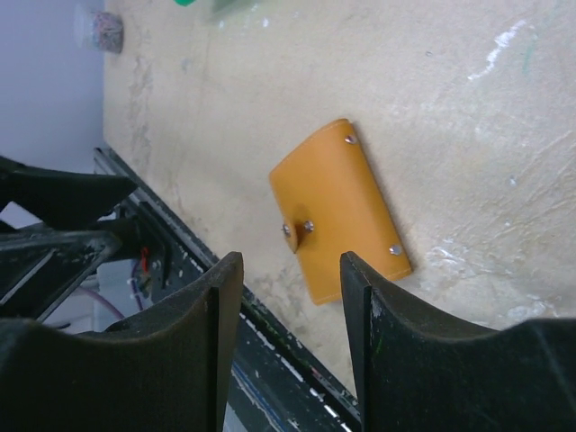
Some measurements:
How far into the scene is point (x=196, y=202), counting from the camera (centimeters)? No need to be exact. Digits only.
41
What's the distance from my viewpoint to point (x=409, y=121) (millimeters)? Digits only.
198
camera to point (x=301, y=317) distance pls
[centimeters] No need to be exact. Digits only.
29
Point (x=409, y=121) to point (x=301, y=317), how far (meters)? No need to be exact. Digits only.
0.17
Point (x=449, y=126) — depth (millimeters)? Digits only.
181
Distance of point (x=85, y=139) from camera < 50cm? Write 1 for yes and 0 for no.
0
